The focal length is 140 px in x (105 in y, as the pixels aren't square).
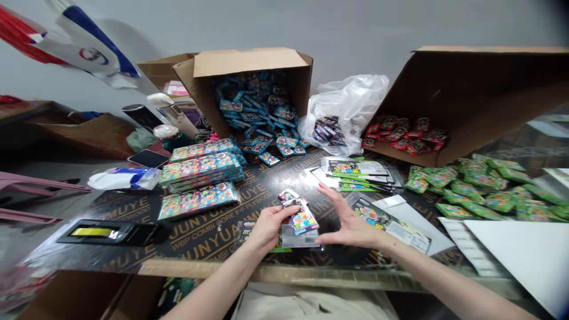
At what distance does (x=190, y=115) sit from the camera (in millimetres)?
617

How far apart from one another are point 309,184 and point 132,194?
1.930 feet

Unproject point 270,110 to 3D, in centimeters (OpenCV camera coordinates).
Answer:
(-7.5, -28.9, 62.4)

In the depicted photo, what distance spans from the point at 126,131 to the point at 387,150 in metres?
2.20

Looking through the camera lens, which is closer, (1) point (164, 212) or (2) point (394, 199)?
(1) point (164, 212)

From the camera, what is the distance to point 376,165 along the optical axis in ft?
1.65

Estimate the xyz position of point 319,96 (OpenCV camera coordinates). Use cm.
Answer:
(12.8, -33.3, 56.1)

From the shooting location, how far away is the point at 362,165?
502mm

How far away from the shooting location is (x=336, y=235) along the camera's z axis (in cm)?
23.3

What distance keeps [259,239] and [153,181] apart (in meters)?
0.47

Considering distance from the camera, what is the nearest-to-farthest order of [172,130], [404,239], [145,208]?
[404,239] → [145,208] → [172,130]

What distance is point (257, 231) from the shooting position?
0.809 ft

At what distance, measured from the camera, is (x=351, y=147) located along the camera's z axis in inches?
20.49

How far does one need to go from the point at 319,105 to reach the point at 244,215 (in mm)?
578

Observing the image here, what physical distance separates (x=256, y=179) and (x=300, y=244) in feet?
0.88

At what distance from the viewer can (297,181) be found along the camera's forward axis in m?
0.47

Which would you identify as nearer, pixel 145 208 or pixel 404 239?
pixel 404 239

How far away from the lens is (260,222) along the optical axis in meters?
0.26

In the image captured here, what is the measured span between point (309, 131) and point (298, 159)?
0.14m

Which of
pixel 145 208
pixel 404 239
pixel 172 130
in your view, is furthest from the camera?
pixel 172 130

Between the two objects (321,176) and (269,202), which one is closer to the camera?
(269,202)

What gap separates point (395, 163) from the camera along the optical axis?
1.719 ft

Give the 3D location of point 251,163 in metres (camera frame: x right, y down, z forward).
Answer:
(-0.138, 0.023, 0.535)
